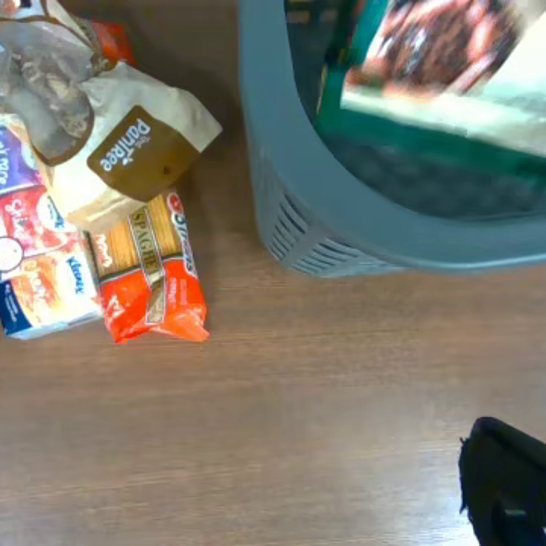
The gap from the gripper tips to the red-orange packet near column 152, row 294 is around 295 millimetres.
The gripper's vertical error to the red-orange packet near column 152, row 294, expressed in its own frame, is 111 millimetres down.
